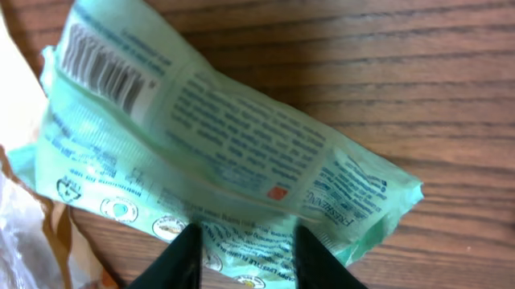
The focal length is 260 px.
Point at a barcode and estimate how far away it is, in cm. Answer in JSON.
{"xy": [93, 65], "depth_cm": 7.4}
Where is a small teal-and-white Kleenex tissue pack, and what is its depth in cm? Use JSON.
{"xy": [169, 149], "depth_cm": 8.1}
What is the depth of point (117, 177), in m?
0.085
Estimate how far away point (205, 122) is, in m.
0.079
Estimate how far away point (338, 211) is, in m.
0.090
